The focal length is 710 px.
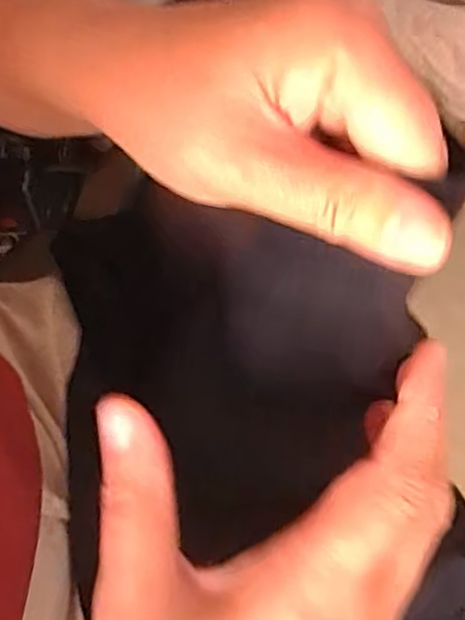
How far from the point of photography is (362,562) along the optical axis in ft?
0.685

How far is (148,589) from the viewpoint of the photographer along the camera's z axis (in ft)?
0.701

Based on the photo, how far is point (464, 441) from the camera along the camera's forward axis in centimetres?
135.6

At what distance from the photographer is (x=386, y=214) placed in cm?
18.6

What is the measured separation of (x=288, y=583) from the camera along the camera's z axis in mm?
208

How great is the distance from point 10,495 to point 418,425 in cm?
23.9

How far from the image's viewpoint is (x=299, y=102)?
0.621ft

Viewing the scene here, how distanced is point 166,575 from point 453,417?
1.236m

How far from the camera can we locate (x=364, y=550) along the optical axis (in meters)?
0.209

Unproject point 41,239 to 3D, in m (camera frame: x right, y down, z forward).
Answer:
(-0.283, -0.107, 1.027)

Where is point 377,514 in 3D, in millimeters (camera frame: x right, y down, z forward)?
(40, 56, 210)

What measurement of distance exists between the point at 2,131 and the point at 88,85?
0.106m

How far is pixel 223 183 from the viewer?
0.196m

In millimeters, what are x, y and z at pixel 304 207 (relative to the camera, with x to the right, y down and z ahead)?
(19, -29, 193)

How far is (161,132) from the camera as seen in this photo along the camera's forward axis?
195 millimetres
